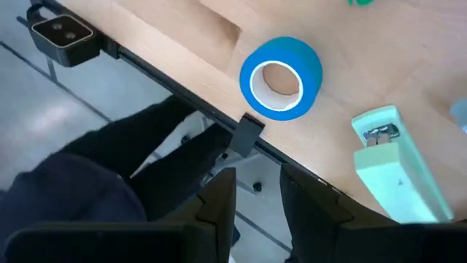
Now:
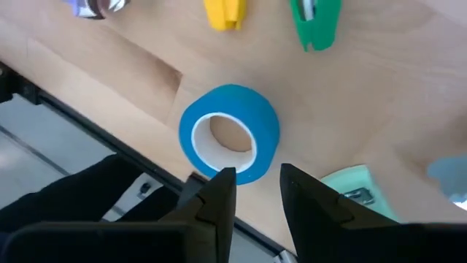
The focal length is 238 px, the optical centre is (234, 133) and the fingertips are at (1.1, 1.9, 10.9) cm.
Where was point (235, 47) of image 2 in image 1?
[289, 5]
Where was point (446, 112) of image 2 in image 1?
out of view
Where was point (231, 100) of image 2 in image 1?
[285, 50]
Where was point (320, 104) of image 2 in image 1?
[360, 52]
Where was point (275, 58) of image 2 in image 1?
[323, 12]
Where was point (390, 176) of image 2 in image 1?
[415, 114]
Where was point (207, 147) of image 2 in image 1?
[261, 90]
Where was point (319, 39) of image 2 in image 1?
out of view
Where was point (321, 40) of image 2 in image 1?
out of view
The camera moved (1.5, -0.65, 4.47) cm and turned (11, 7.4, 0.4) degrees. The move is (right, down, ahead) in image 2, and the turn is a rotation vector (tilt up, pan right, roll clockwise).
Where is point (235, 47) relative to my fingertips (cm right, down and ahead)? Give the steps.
Same point in image 1: (289, 5)
Lens distortion: small
With the camera's turn undone = (289, 5) rotated by (-11, -7.4, -0.4) degrees = (254, 61)
Disparity in x = 254 - 235 = 19 px
Pixels from centre = 254 - 234 = 20 px
Depth = (focal length * move right - pixels from centre * move ahead) / disparity = (238 * 1.5 - 20 * 4.47) / 19 = (357 - 89.4) / 19 = 267.6 / 19 = 14.1 cm
Right of the camera = (x - centre x) * depth / focal length = (235 - 234) * 14.1 / 238 = 0.1 cm
Down from the camera = (y - centre y) * depth / focal length = (47 - 133) * 14.1 / 238 = -5.1 cm
From the fingertips = (right, down, depth) - fingertips = (0.1, -5.1, 14.1) - (1.1, 1.9, 10.9) = (-1.0, -7.0, 3.2) cm
Between the fingers? no
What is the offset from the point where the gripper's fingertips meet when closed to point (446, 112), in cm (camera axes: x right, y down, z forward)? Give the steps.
Same point in image 1: out of view, so can't triangulate
Estimated depth ~ 12.1 cm
Right of the camera = (x - centre x) * depth / focal length = (446 - 234) * 12.1 / 238 = 10.8 cm
Down from the camera = (y - centre y) * depth / focal length = (112 - 133) * 12.1 / 238 = -1.1 cm
From the fingertips = (right, down, depth) - fingertips = (10.8, -1.1, 12.1) - (1.1, 1.9, 10.9) = (9.7, -3.0, 1.2) cm
Between the fingers? no
